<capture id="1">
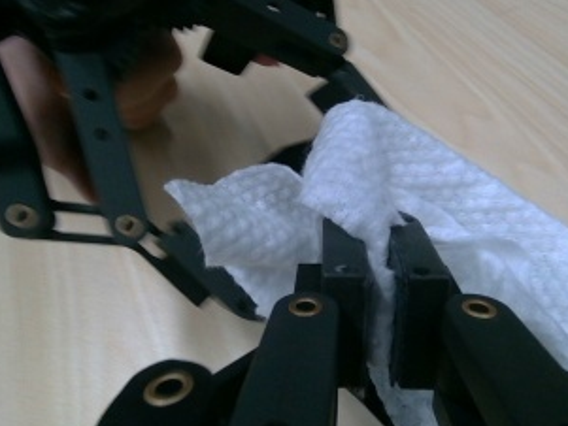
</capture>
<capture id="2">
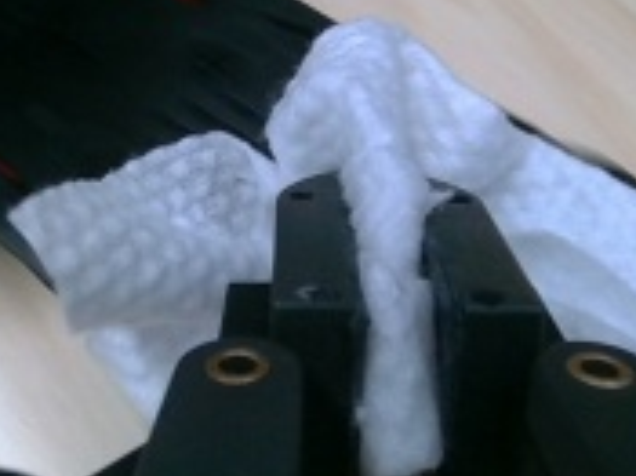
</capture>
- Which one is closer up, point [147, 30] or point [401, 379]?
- point [401, 379]
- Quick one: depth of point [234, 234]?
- 0.104 m
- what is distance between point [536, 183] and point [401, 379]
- 0.051 m
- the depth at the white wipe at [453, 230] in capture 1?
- 0.107 m
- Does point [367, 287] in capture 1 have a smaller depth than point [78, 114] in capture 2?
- yes
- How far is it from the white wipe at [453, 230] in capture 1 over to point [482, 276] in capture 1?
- 0.015 m
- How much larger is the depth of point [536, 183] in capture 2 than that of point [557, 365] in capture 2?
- 0.051 m
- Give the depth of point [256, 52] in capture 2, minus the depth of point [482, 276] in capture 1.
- 0.049 m
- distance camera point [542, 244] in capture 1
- 0.108 m
